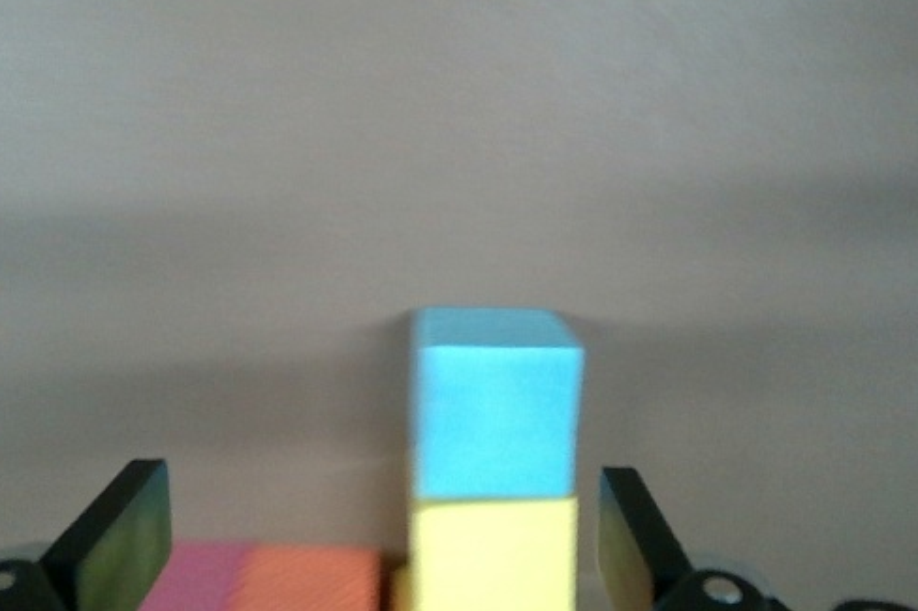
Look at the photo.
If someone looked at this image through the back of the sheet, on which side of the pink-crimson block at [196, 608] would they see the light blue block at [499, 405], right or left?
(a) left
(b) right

(a)

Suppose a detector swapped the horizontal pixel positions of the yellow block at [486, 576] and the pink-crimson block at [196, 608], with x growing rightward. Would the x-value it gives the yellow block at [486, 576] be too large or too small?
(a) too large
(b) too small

(b)

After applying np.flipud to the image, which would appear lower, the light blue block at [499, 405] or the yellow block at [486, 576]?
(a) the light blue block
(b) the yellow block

(a)

